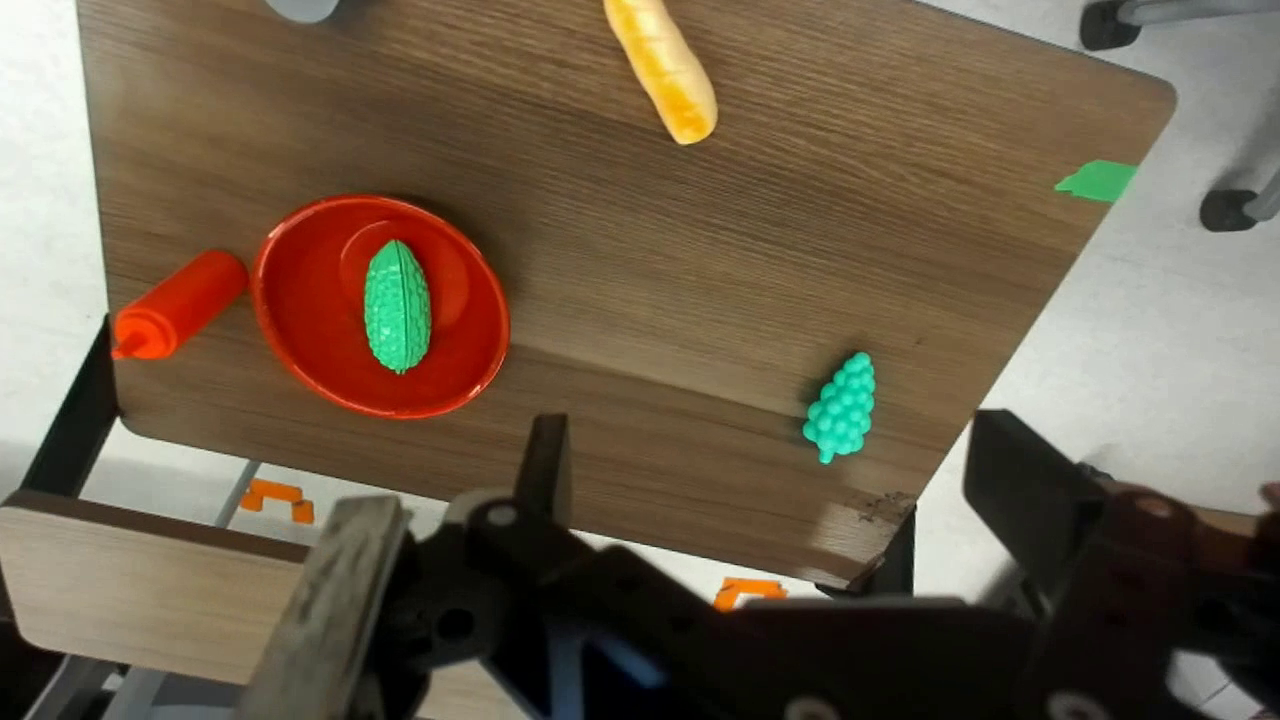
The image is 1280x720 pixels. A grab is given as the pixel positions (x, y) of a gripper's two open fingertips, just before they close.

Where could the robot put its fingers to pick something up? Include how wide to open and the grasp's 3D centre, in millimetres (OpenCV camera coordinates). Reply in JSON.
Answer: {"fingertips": [[348, 304], [461, 298]], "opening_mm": 79, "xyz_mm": [-163, -42, 500]}

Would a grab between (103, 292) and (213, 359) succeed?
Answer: Yes

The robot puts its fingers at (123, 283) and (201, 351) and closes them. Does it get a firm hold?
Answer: Yes

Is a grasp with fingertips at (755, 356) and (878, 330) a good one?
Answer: No

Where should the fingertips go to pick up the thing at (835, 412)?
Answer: [[806, 382], [874, 413]]

